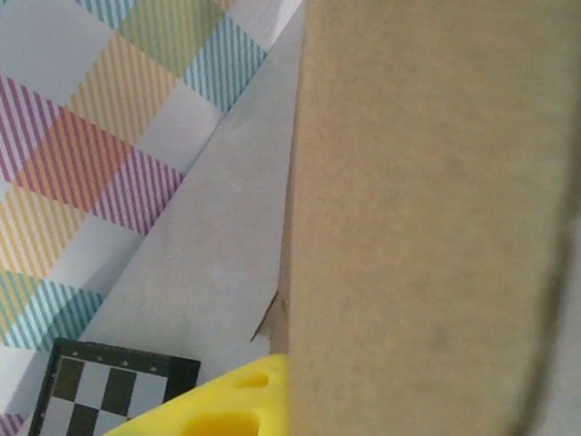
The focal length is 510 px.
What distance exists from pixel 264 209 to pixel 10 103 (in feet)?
0.827

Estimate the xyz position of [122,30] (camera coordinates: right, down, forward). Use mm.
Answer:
(-160, -179, 473)

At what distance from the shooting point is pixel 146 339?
21.65 inches

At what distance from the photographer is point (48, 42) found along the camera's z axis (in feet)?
1.433

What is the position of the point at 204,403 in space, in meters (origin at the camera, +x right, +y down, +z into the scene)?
(-0.012, 0.027, 0.074)

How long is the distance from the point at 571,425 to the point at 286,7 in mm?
494

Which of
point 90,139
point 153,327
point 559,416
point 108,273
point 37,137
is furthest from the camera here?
point 108,273

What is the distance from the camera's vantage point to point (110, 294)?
604 mm

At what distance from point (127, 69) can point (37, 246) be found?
207mm

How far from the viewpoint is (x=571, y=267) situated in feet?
1.156

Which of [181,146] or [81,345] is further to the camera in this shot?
[181,146]

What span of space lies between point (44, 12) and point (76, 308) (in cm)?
33.4

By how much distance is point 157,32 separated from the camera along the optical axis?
49.6 cm

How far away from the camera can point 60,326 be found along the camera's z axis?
595 millimetres

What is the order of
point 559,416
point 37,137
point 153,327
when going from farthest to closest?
point 153,327
point 37,137
point 559,416

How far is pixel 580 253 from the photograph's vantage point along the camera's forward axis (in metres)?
0.352

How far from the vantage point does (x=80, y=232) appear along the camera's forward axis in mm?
551

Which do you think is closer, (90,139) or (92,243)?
(90,139)

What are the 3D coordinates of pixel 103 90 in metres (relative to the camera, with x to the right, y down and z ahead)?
(-0.184, -0.126, 0.490)

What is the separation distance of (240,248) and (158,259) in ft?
0.381

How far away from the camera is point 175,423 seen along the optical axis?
6.8 cm

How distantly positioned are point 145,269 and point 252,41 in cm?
29.0

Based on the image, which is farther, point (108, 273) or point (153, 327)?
point (108, 273)
